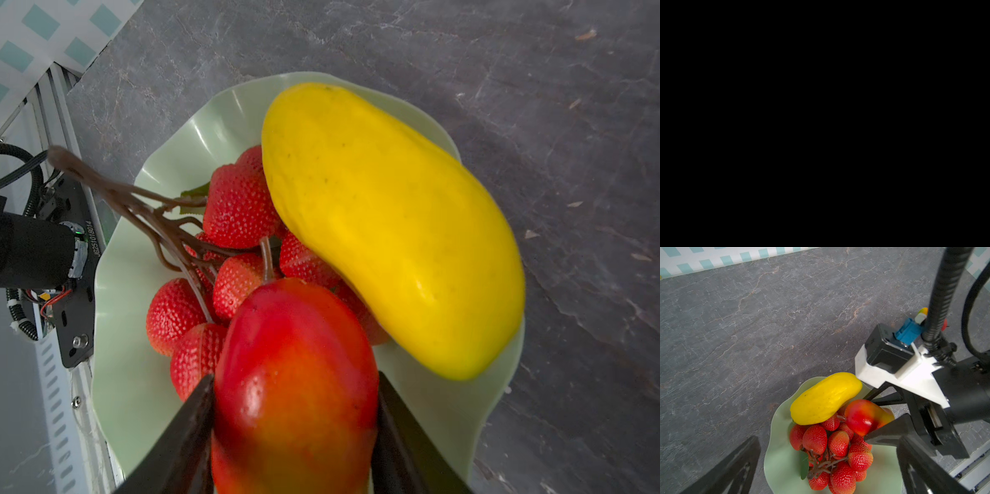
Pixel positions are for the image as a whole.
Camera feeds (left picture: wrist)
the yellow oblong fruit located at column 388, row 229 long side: 10.7 cm.
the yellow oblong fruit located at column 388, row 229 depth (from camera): 7.8 cm.
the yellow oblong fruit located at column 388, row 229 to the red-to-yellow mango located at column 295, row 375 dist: 4.4 cm.
